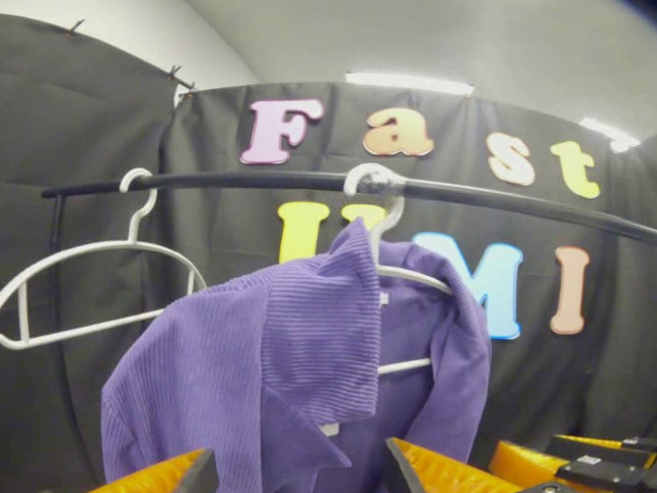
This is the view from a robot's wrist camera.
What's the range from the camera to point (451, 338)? 29.3 cm or so.
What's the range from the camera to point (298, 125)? 114.4 cm or so.
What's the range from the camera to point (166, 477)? 8.4 cm or so.
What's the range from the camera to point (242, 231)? 105.8 cm or so.
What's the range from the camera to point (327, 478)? 30.6 cm or so.
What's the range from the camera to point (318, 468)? 21.8 cm or so.
